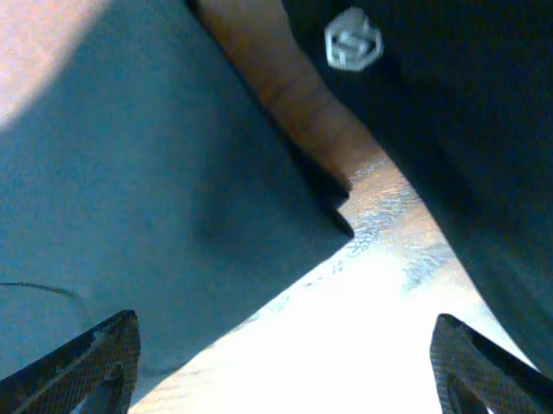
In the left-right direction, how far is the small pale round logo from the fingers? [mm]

It comes to 20 millimetres to the right.

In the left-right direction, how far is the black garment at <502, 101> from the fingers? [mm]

It comes to 57 millimetres to the right.

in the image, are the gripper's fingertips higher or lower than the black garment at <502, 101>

In the image, the gripper's fingertips appear lower than the black garment at <502, 101>.

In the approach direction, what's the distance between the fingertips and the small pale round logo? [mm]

47 millimetres.

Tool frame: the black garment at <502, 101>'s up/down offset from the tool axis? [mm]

Approximately 55 millimetres up.

